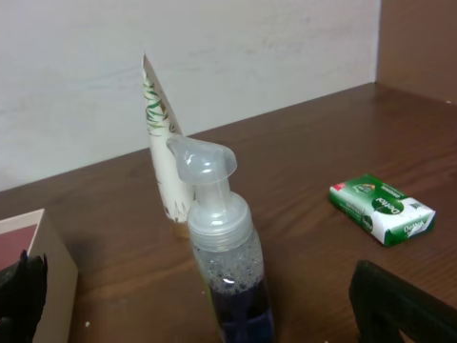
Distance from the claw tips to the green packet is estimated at 27.7 centimeters.
